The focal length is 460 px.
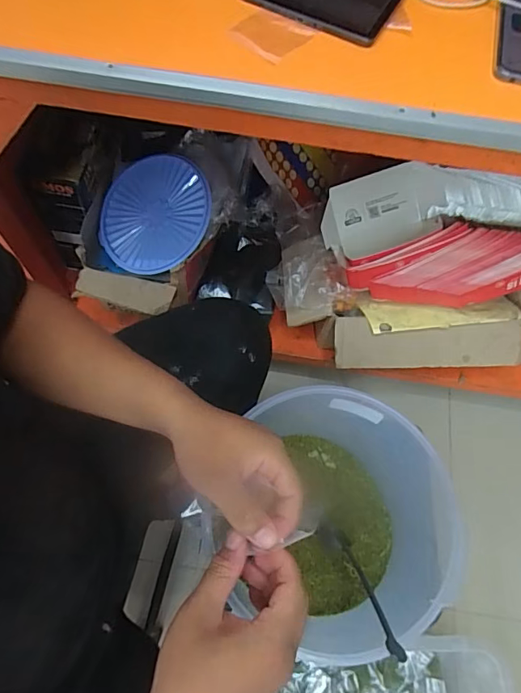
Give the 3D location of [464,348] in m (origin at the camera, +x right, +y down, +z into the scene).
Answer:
(0.421, 0.003, 0.961)

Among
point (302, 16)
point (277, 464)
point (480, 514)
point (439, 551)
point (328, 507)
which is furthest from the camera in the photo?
point (480, 514)

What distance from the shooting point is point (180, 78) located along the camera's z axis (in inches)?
17.73

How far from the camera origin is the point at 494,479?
52.26 inches

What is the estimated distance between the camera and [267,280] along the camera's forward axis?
1.01 metres

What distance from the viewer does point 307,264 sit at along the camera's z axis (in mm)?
975

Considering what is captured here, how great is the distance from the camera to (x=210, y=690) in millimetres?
291

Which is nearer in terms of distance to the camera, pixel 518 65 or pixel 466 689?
pixel 518 65

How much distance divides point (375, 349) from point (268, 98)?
60.7 centimetres

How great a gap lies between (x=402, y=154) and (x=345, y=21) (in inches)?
6.14

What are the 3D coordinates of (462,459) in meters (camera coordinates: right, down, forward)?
(0.568, 0.316, 1.314)

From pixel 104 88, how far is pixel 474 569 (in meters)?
1.38

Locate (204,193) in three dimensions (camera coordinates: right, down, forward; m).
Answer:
(-0.114, -0.311, 0.926)

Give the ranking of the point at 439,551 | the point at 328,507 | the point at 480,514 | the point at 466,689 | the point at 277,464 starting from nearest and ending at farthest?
1. the point at 277,464
2. the point at 439,551
3. the point at 328,507
4. the point at 466,689
5. the point at 480,514

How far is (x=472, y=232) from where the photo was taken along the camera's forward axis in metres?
0.89

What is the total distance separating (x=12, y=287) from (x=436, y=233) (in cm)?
74.4

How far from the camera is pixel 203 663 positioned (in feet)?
0.98

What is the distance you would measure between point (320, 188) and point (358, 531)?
3.134 feet

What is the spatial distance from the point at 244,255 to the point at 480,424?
0.83 metres

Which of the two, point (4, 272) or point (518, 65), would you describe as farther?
point (518, 65)

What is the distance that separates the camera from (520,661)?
112.2cm

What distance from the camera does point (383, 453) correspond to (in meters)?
0.56

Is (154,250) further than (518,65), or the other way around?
(154,250)
